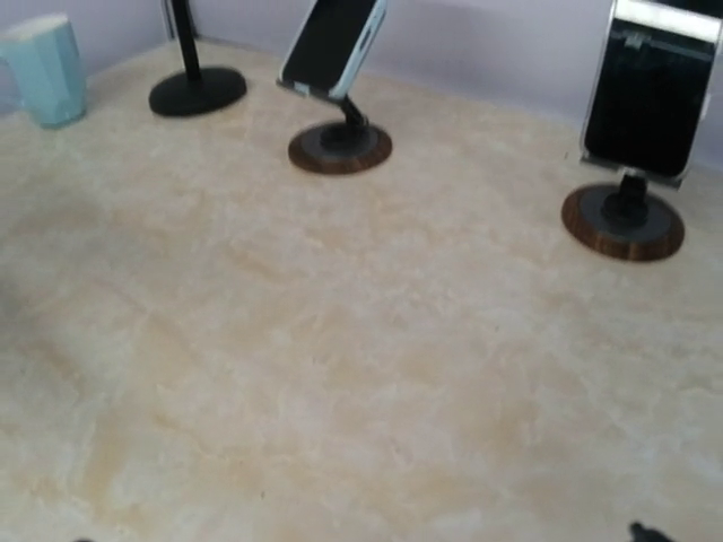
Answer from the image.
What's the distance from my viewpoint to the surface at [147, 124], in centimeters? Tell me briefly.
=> The distance between the lens and the surface at [147, 124] is 59.1cm.
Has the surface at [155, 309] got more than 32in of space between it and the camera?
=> No.
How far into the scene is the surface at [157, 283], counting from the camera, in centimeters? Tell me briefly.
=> The surface at [157, 283] lies at roughly 39.0cm from the camera.
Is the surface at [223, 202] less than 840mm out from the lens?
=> Yes.
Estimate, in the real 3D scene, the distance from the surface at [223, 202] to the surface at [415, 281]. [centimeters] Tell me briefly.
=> The surface at [223, 202] and the surface at [415, 281] are 18.2cm apart.
